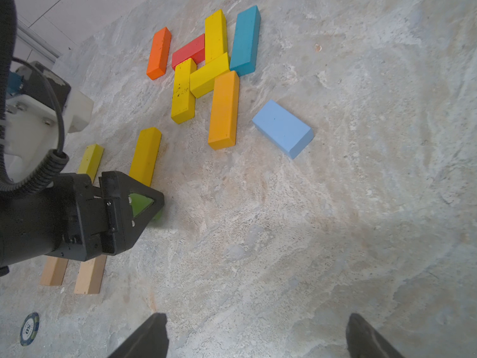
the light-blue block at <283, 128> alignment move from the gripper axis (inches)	right by 1.0, up by 2.1
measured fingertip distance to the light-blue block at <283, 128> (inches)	6.3
